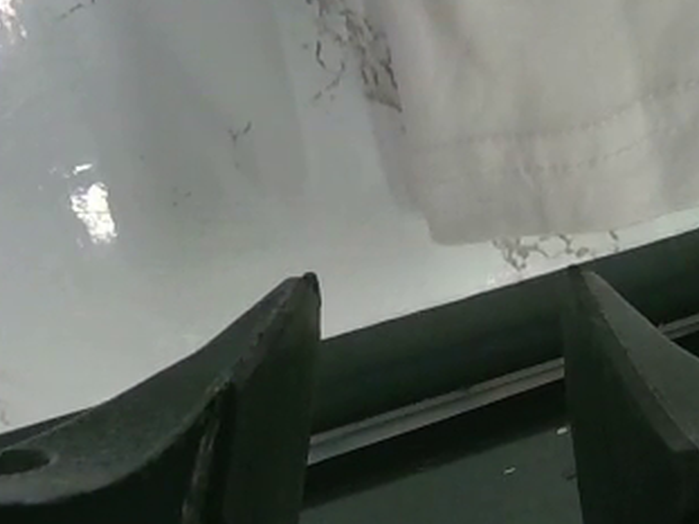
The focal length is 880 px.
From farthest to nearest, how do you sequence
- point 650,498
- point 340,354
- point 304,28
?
point 340,354 > point 304,28 > point 650,498

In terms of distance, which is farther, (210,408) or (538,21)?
(538,21)

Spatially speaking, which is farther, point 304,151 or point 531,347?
point 531,347

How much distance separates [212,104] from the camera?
149 mm

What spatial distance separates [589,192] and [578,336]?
0.135 feet

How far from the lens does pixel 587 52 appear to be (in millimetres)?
153

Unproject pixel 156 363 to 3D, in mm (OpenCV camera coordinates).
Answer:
(-36, 19, 172)

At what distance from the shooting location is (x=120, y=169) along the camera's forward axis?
0.15 m

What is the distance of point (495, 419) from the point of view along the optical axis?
0.20m

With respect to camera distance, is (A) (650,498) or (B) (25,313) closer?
(A) (650,498)

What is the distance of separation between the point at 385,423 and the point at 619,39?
93 mm

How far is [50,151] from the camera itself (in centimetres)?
14.8

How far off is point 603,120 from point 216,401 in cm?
9.5

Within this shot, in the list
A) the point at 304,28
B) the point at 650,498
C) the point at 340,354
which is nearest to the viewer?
the point at 650,498

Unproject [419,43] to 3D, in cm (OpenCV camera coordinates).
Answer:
(1.2, -3.7, 14.9)

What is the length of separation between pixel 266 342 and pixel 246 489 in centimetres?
2.1

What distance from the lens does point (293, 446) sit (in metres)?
0.13

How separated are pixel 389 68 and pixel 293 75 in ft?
0.06

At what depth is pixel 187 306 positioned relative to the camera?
6.59 inches

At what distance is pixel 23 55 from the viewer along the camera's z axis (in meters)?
0.14

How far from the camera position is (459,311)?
0.590 feet

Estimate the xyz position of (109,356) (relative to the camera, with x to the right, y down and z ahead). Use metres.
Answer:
(-0.044, 0.017, 0.170)

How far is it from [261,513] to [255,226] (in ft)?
0.21
